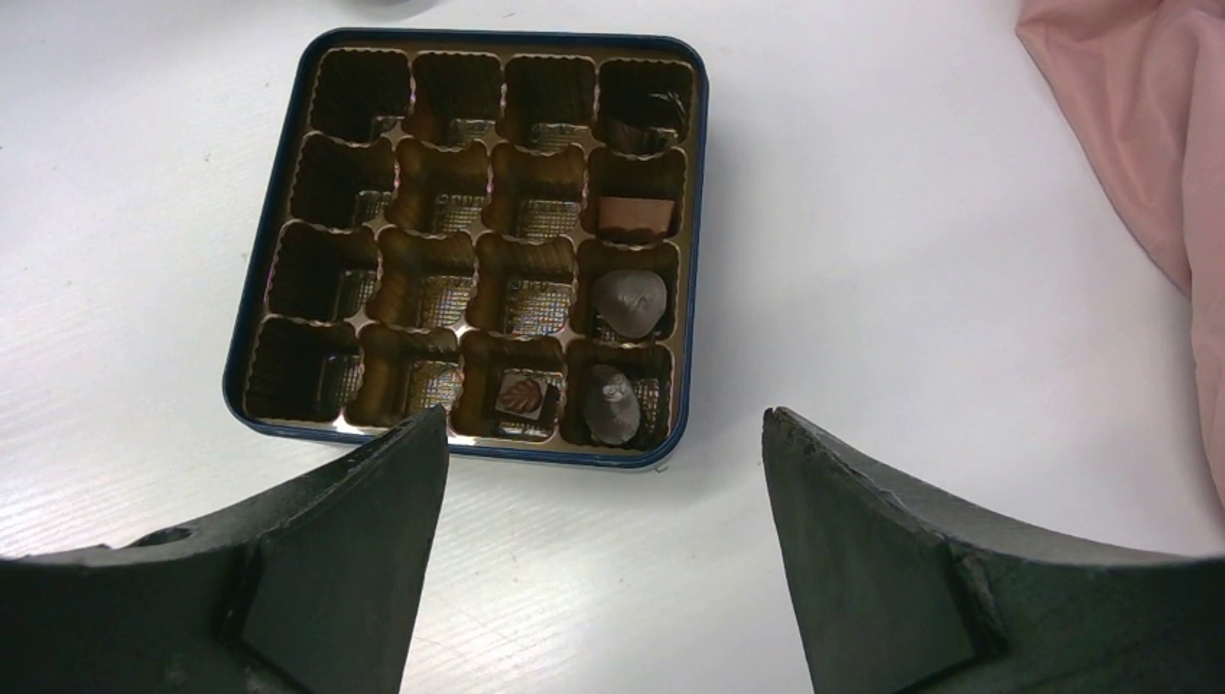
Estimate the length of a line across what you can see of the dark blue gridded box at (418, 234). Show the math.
Actual span ~ 18.4 cm
Endpoints: (261, 222), (697, 257)
Span in the image = sqrt((697 - 261)**2 + (257 - 222)**2) = 437 px
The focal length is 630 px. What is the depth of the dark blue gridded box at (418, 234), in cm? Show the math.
Depth = focal length * actual span / span in the image = 630 * 18.4 / 437 = 26.5 cm
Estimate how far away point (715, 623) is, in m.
0.265
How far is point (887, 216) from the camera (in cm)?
30.4
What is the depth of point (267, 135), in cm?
33.7
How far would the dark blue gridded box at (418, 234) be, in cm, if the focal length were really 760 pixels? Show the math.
Depth = focal length * actual span / span in the image = 760 * 18.4 / 437 = 32.0 cm
